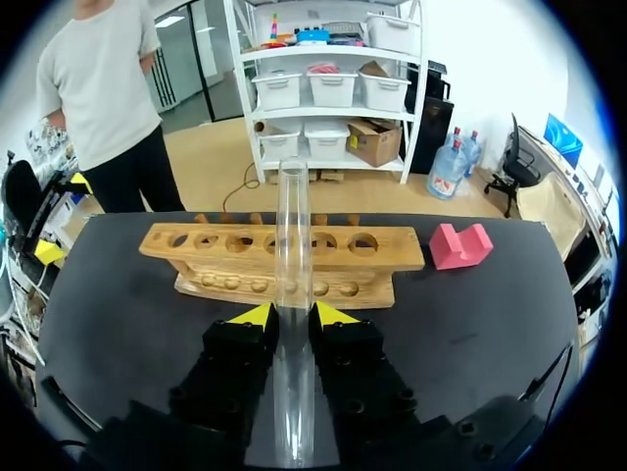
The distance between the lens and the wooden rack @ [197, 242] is 15.3 centimetres.
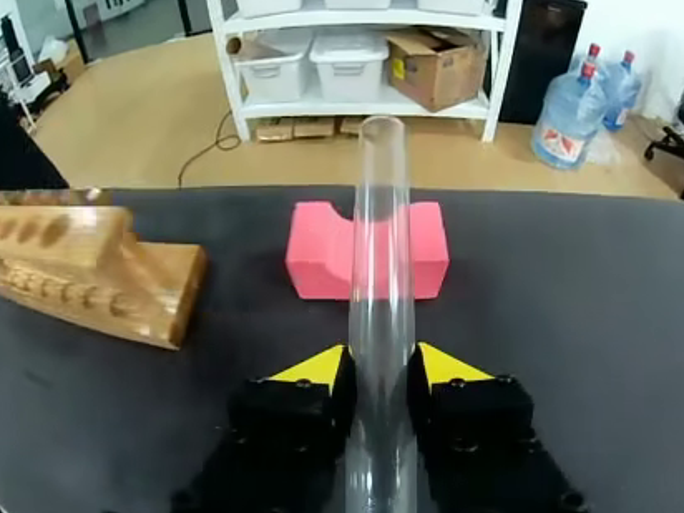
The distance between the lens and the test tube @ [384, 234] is 12.2 centimetres.
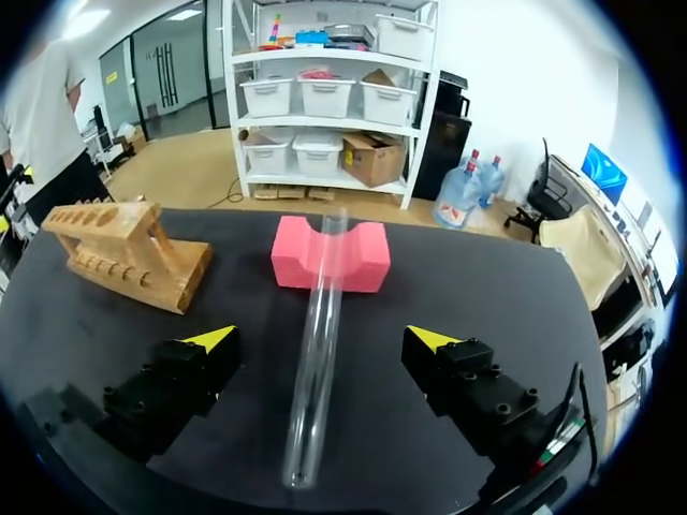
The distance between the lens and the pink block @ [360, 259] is 15.4 centimetres.
